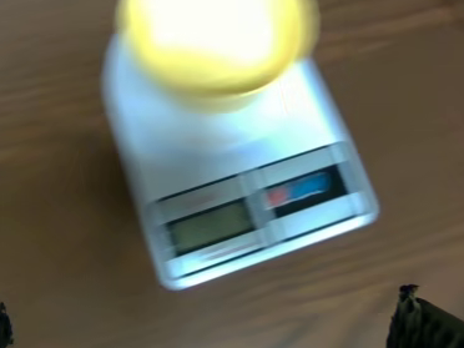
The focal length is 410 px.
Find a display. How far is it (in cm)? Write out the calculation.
Position in the image: (218, 223)
Edges: (173, 240), (248, 214)
Size in pixels = sqrt((248 - 173)^2 + (240 - 214)^2) = 79 px
True size ≈ 5.5 cm
Distance from the camera = focal length * true size / size in pixels = 410 * 5.5 / 79 = 28.5 cm
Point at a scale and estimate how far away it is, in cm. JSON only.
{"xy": [243, 197], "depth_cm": 28.3}
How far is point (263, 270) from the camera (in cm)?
28.7
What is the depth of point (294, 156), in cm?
29.2
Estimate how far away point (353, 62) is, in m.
0.34
